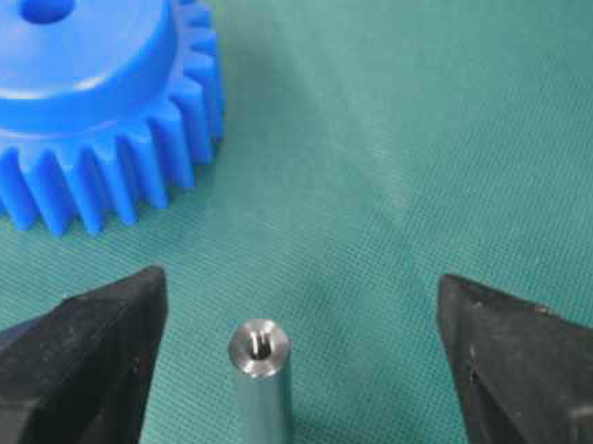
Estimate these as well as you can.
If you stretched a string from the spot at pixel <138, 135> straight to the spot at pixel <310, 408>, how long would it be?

7.7 centimeters

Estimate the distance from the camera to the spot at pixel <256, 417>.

18.1 centimeters

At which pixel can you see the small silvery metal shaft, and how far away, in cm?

<262, 388>, 16.7 centimeters

